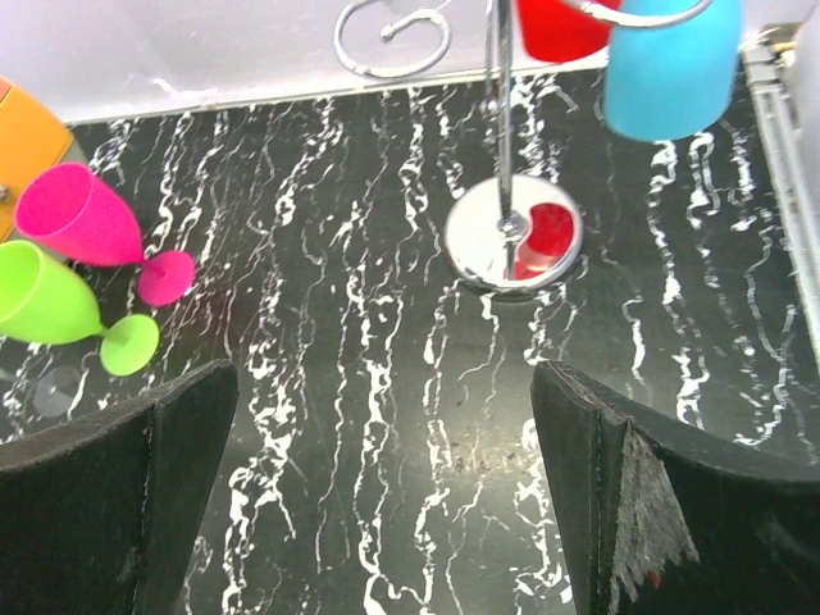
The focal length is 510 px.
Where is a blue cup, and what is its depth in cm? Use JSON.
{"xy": [670, 76], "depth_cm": 30.5}
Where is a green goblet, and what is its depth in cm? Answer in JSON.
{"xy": [49, 306], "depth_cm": 44.0}
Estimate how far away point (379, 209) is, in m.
0.587
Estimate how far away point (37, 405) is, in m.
0.576
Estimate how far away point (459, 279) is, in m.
0.531
